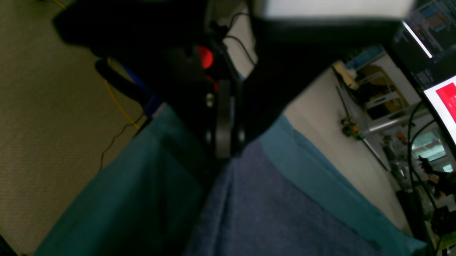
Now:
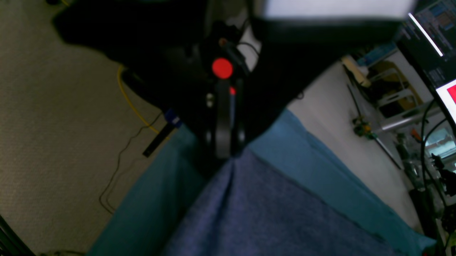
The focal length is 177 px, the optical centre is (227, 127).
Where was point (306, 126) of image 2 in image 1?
[294, 124]
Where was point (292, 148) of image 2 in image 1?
[279, 146]
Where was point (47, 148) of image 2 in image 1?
[27, 146]
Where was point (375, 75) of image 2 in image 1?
[363, 78]
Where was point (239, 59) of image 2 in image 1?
[224, 49]
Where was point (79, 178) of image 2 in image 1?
[59, 179]
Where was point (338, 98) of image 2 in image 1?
[327, 99]
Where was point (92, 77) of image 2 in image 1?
[75, 73]
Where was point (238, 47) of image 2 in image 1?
[226, 40]
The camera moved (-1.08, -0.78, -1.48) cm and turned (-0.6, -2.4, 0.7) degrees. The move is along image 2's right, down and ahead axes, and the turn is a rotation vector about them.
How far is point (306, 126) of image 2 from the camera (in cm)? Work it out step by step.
Match in image 1: (294, 124)
Lens distortion: small
Corrected for the turn = (294, 124) rotated by (0.6, 2.4, -0.7) degrees = (303, 121)
Parallax in y = 121 - 126 = -5 px, too small to triangulate
Depth by eye ~ 36.5 cm
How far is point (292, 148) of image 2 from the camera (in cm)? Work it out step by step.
Match in image 1: (279, 146)
Lens distortion: small
Corrected for the turn = (279, 146) rotated by (0.6, 2.4, -0.7) degrees = (287, 144)
Parallax in x = 287 - 292 = -5 px, too small to triangulate
Depth by eye ~ 29.3 cm
